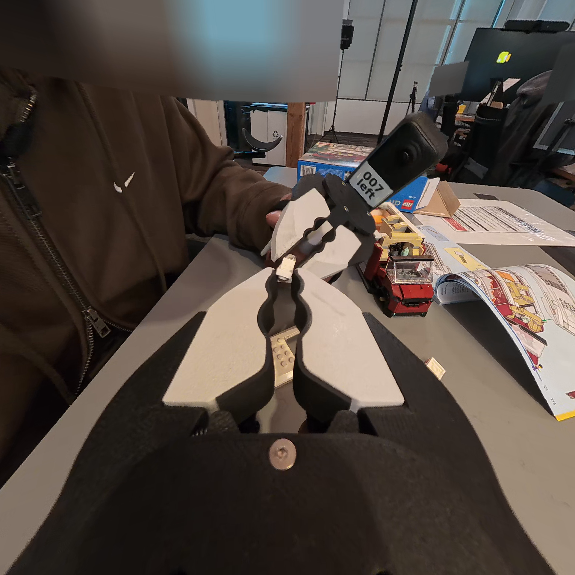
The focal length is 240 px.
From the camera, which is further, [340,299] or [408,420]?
[340,299]

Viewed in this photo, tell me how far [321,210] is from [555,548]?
10.31 inches

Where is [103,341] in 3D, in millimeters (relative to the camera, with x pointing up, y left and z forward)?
(-55, 186, 244)

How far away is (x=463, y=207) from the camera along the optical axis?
55.5cm

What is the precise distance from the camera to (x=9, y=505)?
0.485ft

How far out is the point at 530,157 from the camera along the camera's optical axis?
1647mm

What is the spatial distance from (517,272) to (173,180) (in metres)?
0.434

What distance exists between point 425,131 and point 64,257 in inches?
11.92

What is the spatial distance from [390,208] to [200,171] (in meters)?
0.294

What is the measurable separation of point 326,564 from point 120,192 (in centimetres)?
30.0

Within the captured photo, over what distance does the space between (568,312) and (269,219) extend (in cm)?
31.7

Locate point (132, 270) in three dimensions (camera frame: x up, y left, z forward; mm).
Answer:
(18, 169, 263)

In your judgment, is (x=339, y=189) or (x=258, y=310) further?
(x=339, y=189)

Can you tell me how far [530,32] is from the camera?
11.698 ft

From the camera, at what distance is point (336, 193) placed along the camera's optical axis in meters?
0.224

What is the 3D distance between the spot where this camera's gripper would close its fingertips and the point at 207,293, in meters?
0.184

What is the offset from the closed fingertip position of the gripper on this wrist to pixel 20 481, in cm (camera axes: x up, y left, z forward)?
(-13.4, 17.3, 1.2)

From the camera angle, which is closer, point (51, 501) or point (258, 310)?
point (258, 310)

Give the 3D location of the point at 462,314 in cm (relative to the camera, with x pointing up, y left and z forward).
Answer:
(-3.3, -21.2, 29.2)

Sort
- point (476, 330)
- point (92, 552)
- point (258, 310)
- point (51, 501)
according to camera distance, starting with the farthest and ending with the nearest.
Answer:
point (476, 330) → point (51, 501) → point (258, 310) → point (92, 552)

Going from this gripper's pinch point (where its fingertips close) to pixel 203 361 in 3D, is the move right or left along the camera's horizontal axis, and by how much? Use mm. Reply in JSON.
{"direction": "left", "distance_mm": 25}

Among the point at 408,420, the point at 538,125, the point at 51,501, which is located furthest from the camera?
the point at 538,125

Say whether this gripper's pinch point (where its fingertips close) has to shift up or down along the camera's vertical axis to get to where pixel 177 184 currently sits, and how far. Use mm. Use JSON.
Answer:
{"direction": "up", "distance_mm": 130}

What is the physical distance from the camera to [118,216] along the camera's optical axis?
243mm

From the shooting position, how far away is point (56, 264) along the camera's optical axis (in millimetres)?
192

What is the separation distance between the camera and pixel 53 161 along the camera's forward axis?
189mm

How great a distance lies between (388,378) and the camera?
70mm
